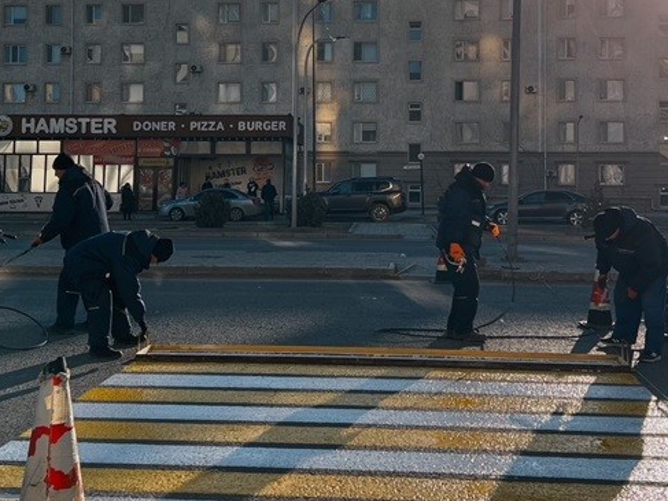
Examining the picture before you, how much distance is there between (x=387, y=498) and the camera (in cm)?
531

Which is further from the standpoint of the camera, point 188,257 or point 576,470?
point 188,257

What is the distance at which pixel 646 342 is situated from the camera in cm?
935

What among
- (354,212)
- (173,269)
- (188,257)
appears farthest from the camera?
(354,212)

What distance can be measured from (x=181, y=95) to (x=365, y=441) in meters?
53.3

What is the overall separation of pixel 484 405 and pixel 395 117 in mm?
49367

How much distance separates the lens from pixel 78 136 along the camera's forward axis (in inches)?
1734

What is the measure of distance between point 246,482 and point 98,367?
12.2ft

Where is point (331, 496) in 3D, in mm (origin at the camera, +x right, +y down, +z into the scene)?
(-16, 1369, 5318)

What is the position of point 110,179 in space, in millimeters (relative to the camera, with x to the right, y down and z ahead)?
(-10716, -3410, 45804)

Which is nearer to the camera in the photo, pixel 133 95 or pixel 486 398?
pixel 486 398

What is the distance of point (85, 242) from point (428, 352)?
3581 millimetres

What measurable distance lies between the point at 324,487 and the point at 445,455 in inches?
41.5

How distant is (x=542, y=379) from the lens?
27.8 ft

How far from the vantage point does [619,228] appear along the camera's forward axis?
947cm

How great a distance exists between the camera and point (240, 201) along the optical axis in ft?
120

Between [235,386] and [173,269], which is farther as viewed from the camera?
[173,269]

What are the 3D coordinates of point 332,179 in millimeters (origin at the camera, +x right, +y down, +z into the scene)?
(-99, -4113, 55742)

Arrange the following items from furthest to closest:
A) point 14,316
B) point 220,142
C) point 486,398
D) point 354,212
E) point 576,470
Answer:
point 220,142 → point 354,212 → point 14,316 → point 486,398 → point 576,470

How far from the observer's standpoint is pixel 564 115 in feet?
180

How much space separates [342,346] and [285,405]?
118 inches

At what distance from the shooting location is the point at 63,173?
10611 millimetres

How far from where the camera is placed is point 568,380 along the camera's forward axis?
8477mm
